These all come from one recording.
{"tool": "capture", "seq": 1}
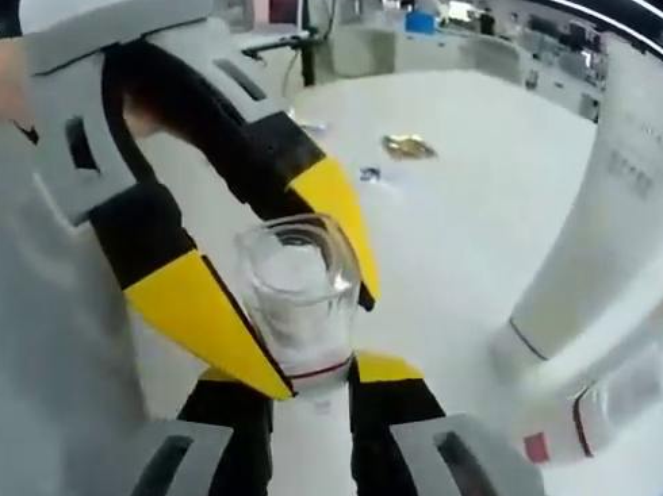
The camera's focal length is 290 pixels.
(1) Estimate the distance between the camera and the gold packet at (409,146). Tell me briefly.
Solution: It's 0.362 meters away.
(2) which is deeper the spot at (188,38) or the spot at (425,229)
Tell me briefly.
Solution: I'd go with the spot at (425,229).
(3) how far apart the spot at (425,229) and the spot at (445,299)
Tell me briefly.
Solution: Straight line: 0.075 meters.
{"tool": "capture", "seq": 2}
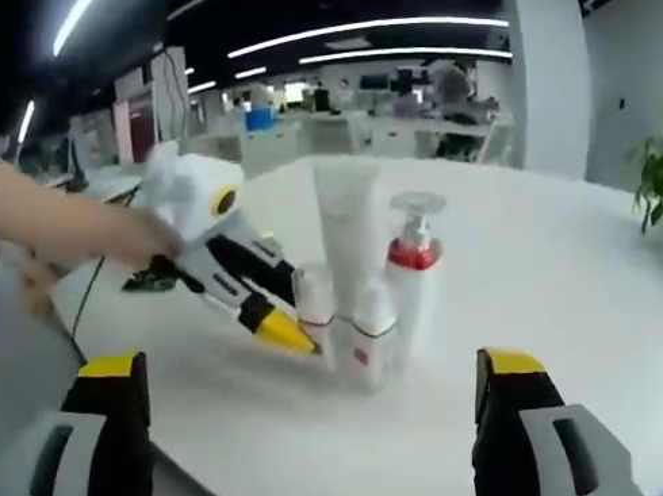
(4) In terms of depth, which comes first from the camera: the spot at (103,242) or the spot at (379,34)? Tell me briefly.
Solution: I'd say the spot at (103,242).
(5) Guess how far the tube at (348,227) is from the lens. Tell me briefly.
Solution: Looks like 0.244 meters.
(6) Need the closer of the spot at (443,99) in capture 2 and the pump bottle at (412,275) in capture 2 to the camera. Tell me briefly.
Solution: The pump bottle at (412,275) in capture 2.
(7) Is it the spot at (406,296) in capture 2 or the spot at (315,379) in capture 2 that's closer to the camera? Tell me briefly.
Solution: Should be the spot at (406,296) in capture 2.
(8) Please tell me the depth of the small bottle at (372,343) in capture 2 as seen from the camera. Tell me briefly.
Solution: That's 0.208 meters.
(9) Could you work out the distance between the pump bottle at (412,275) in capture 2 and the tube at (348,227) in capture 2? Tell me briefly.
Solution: Best guess: 0.068 meters.
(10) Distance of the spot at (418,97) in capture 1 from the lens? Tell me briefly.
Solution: Its depth is about 0.533 meters.
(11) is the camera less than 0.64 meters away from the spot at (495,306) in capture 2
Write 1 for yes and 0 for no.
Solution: 1
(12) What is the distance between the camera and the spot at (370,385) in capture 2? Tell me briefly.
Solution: Around 0.242 meters.
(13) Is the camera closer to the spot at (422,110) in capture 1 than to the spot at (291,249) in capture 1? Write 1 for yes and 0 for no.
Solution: 0
